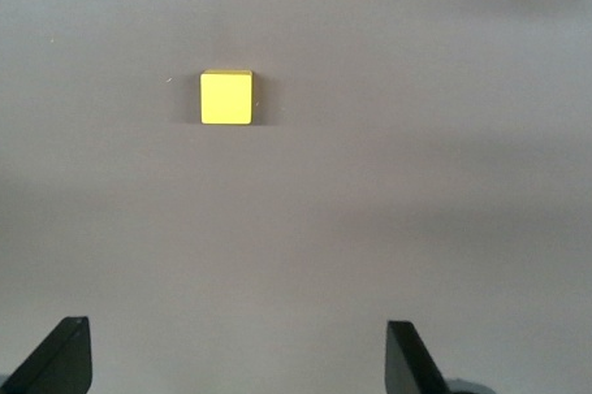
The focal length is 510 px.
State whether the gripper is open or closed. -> The gripper is open.
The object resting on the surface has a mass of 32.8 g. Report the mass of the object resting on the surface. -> Its mass is 32.8 g.
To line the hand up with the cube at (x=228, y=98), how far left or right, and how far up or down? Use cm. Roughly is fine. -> The end effector points straight at the cube at (x=228, y=98) after shifting 3 cm left and 7 cm up.
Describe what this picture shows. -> A small yellow cube sits on a plain grey surface, with two dark gripper fingers visible at the bottom edge of the view.
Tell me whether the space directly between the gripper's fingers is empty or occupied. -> The space between the fingers is empty.
